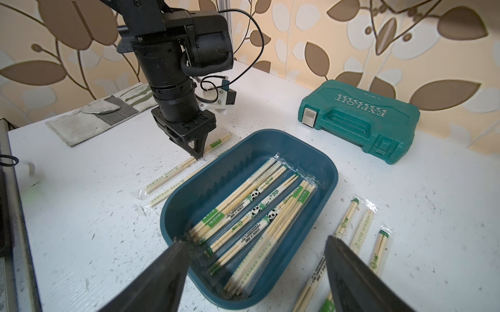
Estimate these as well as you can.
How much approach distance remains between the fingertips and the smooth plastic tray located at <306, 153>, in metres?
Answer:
Roughly 0.225 metres.
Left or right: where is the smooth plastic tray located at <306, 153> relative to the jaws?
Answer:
Right.
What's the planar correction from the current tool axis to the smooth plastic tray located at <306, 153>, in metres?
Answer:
0.095 metres right; 0.056 metres down.
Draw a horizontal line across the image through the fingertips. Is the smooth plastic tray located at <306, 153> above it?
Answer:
Yes.
